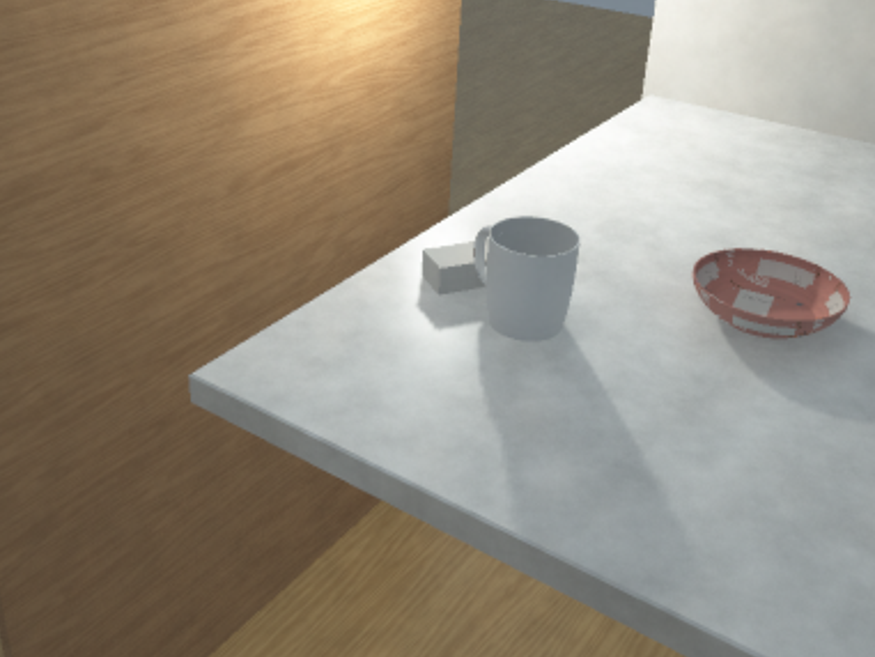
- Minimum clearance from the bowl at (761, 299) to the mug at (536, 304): 12 centimetres
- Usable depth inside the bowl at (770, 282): 3 centimetres
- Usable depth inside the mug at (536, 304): 8 centimetres
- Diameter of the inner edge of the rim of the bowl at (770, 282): 13 centimetres
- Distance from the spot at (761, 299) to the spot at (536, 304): 24 centimetres
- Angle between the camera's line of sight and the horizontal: 31°
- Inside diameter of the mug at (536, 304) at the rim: 8 centimetres
